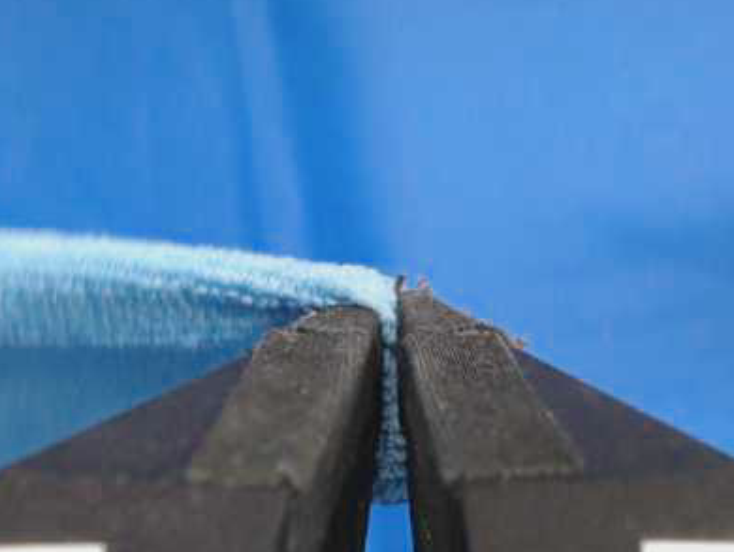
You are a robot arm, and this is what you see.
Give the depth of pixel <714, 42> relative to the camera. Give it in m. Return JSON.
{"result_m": 0.323}
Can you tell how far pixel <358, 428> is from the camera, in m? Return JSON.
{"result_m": 0.126}
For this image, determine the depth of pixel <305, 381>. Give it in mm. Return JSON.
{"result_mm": 118}
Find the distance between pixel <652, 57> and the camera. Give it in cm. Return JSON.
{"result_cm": 32.2}
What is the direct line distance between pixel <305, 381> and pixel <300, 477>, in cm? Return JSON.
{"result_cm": 2.4}
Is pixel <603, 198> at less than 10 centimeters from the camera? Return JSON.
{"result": false}
